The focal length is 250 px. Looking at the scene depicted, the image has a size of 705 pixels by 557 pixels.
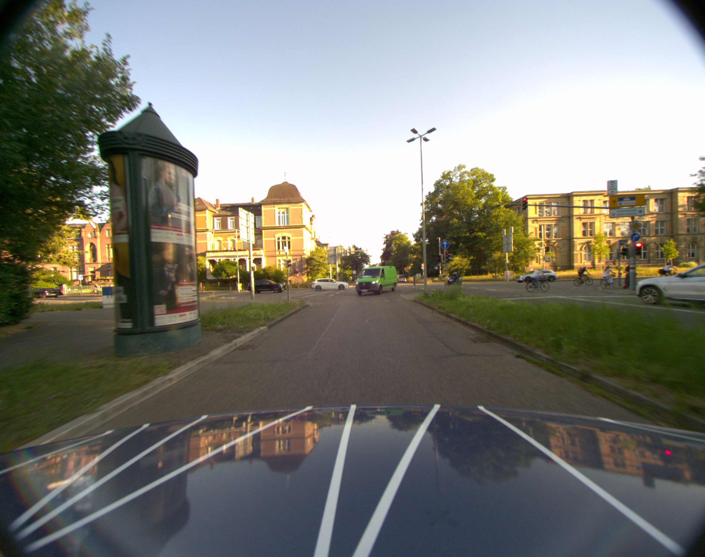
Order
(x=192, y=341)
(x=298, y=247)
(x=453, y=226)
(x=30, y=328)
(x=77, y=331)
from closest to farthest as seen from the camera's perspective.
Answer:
(x=192, y=341) → (x=77, y=331) → (x=30, y=328) → (x=298, y=247) → (x=453, y=226)

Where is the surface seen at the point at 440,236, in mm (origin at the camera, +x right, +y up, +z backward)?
(19587, 10228, -56223)

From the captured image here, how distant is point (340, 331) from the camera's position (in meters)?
7.67

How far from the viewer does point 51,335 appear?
7.71 m

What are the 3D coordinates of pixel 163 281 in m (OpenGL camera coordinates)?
(-3.88, 0.00, -5.06)

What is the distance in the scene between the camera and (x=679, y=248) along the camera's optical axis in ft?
157

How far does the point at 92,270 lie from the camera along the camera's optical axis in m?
45.2

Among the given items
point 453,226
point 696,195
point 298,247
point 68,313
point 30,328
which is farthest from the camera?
point 453,226

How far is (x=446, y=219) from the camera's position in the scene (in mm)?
54642

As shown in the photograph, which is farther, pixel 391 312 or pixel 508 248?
pixel 508 248

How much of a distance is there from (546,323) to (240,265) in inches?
1722

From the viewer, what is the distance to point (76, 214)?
7.61m

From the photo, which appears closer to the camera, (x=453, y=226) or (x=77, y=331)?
(x=77, y=331)

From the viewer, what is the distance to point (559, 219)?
160ft

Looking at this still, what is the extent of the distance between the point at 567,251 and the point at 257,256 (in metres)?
59.4

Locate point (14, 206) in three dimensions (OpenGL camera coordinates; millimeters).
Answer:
(-9134, 1995, -6652)

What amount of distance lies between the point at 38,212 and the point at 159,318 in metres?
5.89

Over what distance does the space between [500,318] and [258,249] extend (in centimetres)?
4220

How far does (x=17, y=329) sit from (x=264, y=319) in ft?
26.9

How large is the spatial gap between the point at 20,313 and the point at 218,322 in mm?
6813

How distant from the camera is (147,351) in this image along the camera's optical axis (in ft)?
15.8

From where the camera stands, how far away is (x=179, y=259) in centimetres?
533

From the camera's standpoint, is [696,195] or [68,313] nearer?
[68,313]
